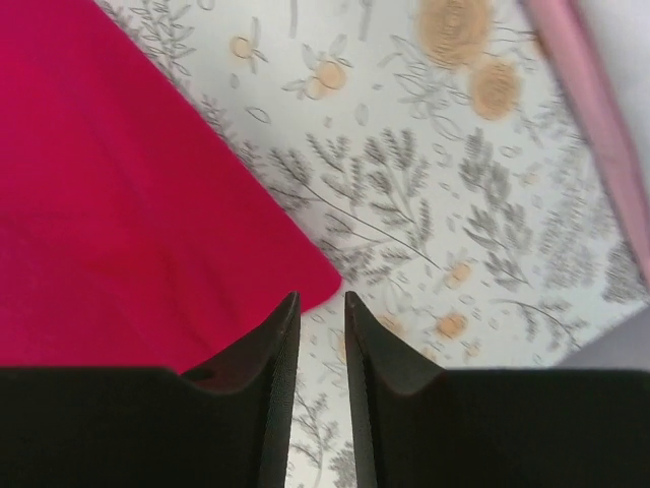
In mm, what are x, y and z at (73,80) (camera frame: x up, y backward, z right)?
(72, -169, -108)

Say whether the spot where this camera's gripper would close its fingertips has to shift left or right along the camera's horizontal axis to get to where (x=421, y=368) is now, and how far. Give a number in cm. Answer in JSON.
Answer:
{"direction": "right", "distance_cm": 2.0}

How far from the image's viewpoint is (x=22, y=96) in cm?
16.7

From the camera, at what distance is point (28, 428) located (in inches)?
1.23

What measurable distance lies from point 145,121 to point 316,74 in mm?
82

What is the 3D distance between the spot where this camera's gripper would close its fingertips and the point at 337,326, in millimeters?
99

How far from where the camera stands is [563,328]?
282 mm

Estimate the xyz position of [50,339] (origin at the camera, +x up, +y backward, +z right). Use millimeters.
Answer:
(-48, -208, -145)

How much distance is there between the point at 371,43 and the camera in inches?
7.41

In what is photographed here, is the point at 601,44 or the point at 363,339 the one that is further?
the point at 601,44

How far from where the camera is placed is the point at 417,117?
20.6cm

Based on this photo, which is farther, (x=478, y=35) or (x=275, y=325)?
(x=478, y=35)

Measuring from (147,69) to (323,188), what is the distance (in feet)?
0.318

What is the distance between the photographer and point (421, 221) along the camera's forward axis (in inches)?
8.99

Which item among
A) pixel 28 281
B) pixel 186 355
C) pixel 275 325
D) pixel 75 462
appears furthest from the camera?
pixel 186 355

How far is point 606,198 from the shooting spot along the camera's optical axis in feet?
0.815

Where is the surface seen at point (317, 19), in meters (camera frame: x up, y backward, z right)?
(0.104, -0.180, -0.004)

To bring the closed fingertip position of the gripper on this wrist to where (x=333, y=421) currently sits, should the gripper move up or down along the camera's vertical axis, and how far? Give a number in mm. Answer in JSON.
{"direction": "down", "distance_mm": 98}

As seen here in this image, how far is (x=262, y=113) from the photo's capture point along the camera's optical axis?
190 millimetres

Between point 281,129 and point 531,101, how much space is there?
0.137 meters

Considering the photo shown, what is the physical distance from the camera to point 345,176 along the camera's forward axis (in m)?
0.210

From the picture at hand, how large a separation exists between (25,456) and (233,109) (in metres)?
0.178

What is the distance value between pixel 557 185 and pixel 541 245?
0.039 metres

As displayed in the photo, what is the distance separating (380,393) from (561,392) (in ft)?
0.099

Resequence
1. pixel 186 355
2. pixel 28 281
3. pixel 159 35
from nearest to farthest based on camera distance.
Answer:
pixel 159 35, pixel 28 281, pixel 186 355

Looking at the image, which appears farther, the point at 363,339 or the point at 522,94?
the point at 522,94

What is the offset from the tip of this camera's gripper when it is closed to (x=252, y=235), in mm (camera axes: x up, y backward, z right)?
(26, -60, -37)
